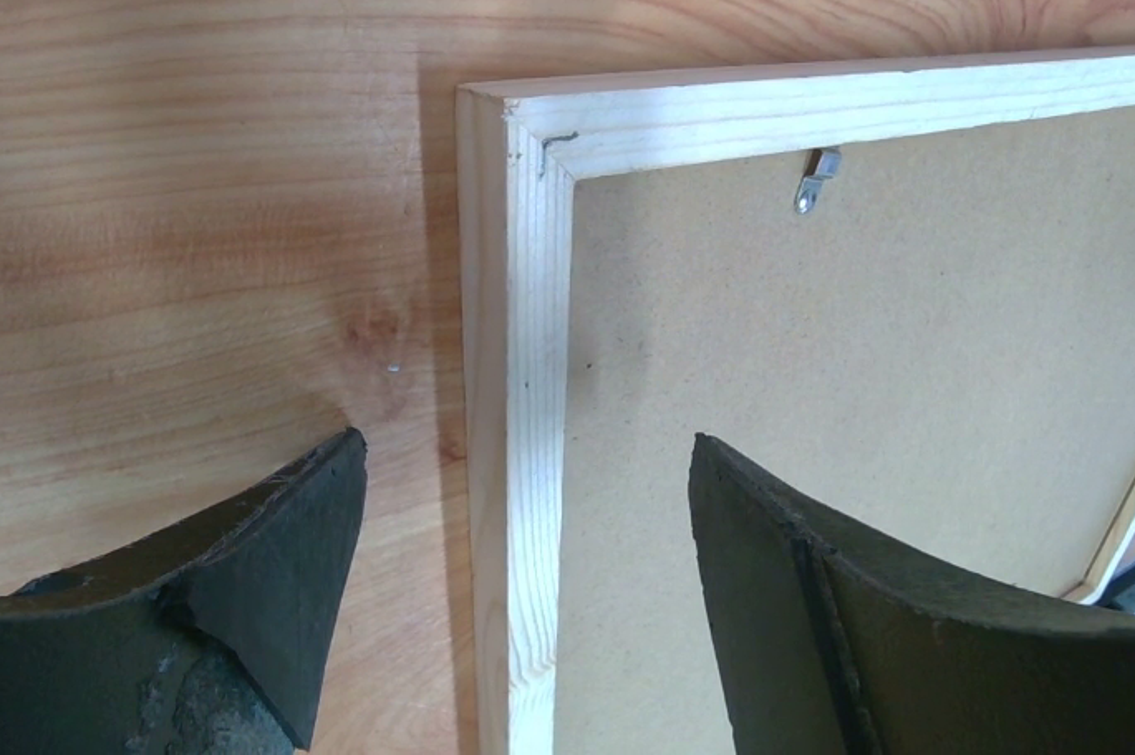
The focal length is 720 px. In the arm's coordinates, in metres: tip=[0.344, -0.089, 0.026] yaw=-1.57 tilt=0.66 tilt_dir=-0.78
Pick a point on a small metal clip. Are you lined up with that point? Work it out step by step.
Small metal clip: pixel (825, 158)
Where the gripper would land if it went straight down: (521, 446)
Error right in the image: about 0.084 m
Error up in the image: about 0.053 m
Image right, in the arm's axes = (cos(yaw), sin(yaw)) = (cos(-1.57), sin(-1.57)) = (0.001, -1.000)
Image up, in the arm's axes = (-sin(yaw), cos(yaw)) = (1.000, 0.001)
Move = error right * image right + error up * image up = 0.084 * (0.001, -1.000) + 0.053 * (1.000, 0.001) = (0.053, -0.084) m
Goal = tip + move = (0.344, -0.089) + (0.053, -0.084) = (0.397, -0.173) m
Length of the move = sqrt(0.053^2 + (-0.084)^2) = 0.099 m
Lined up (within 0.02 m)? 0.099 >= 0.02, so no
